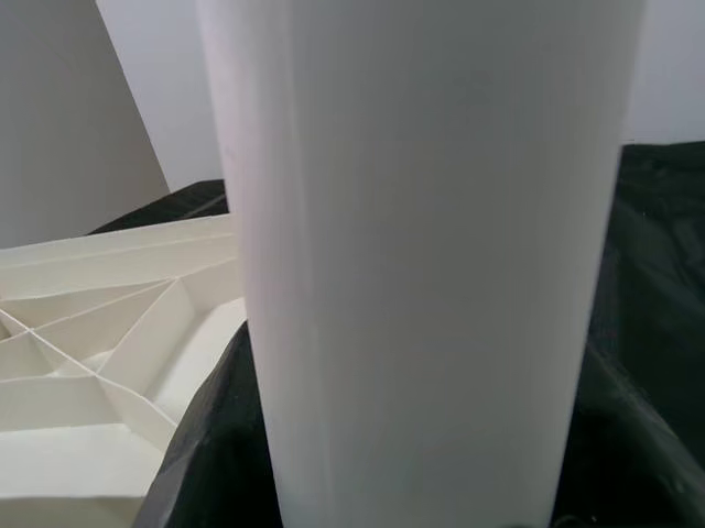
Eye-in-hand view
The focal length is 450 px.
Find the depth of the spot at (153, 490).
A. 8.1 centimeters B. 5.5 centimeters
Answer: B.
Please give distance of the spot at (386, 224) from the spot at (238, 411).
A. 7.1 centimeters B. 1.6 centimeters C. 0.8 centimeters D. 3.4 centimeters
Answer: D.
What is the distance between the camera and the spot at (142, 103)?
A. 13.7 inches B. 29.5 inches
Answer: B.
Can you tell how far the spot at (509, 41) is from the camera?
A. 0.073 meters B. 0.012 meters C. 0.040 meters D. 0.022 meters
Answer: C.
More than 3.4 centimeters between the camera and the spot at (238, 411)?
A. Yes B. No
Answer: A.
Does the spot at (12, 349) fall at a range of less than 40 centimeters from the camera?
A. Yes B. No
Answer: A.
